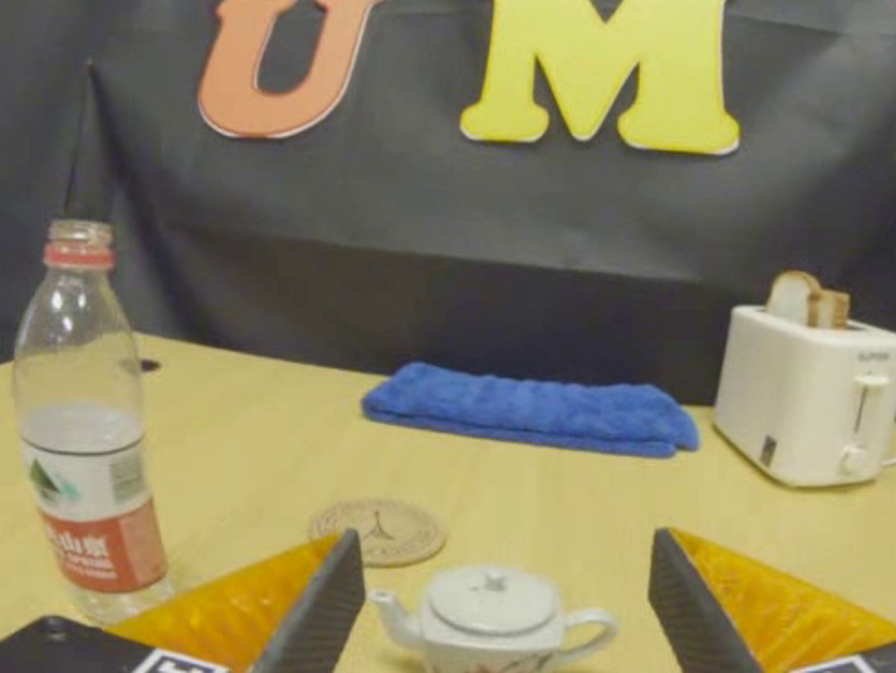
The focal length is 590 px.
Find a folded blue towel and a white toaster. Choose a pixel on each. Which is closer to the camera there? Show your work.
Folded blue towel: at (534, 411), depth ≈ 64.2 cm
White toaster: at (814, 391), depth ≈ 46.5 cm
Compare the depths: 46.5 < 64.2
Closer: white toaster
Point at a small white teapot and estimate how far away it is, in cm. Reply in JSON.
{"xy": [491, 635], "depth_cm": 19.3}
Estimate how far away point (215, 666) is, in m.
0.066
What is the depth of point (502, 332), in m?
0.758
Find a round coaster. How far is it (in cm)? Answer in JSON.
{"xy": [378, 530], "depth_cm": 35.8}
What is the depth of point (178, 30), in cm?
84.1
